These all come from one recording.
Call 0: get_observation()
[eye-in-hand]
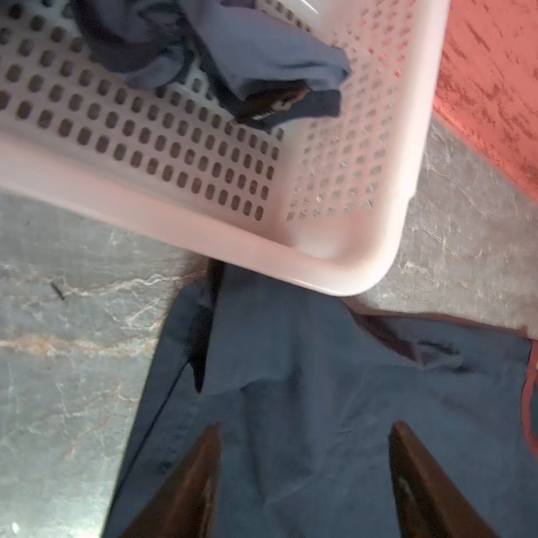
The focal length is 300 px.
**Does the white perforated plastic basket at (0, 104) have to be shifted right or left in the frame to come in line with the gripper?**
right

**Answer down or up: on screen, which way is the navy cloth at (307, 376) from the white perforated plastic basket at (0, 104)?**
down

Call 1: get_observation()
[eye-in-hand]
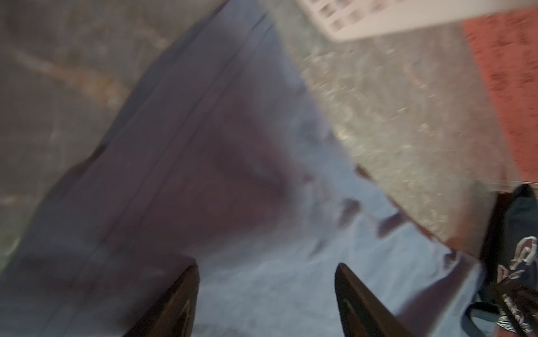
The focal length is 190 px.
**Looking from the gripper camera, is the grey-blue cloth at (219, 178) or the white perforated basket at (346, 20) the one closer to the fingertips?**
grey-blue cloth

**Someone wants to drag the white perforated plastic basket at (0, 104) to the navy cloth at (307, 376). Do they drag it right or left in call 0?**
right

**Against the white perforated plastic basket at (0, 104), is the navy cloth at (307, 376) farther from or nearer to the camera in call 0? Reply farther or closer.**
farther

